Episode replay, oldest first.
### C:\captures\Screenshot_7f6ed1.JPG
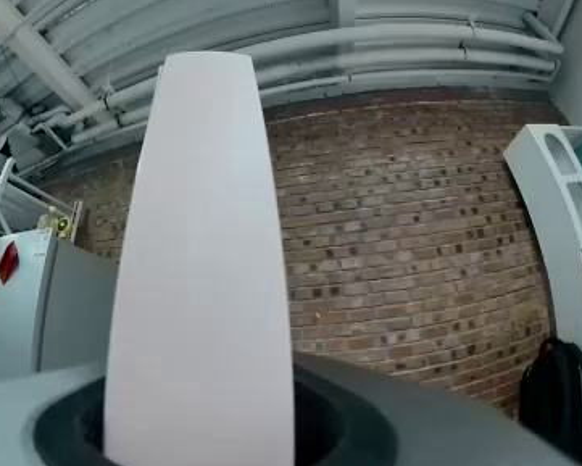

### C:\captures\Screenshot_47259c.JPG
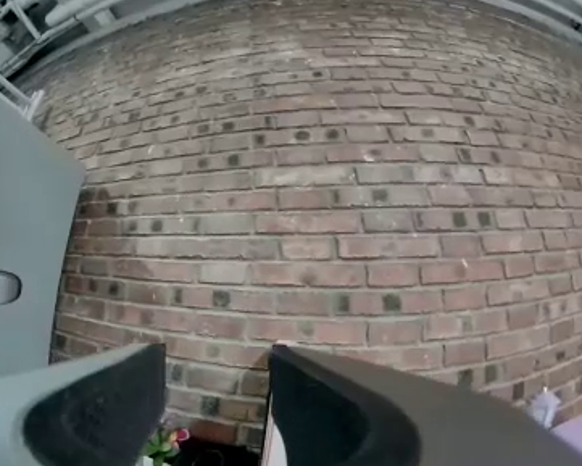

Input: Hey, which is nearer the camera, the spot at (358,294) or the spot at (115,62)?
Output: the spot at (358,294)
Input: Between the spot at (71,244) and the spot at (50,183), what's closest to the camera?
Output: the spot at (50,183)
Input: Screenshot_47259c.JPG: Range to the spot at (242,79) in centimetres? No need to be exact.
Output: 71 centimeters
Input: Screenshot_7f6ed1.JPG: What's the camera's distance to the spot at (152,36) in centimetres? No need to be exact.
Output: 121 centimeters
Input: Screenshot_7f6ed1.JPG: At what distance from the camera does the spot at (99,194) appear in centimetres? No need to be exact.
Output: 142 centimeters
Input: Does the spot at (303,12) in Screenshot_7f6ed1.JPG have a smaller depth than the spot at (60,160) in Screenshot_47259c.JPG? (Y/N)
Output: N
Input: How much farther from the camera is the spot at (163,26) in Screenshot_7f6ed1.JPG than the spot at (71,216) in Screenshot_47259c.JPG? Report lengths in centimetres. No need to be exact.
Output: 70 centimeters
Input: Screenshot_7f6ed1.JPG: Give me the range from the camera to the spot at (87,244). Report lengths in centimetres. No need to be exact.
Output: 127 centimeters
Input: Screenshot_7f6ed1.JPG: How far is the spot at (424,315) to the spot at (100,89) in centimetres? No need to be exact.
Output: 265 centimeters
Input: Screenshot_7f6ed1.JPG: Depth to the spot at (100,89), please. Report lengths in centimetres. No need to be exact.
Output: 139 centimeters
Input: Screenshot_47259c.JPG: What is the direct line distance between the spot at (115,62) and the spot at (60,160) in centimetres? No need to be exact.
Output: 76 centimeters
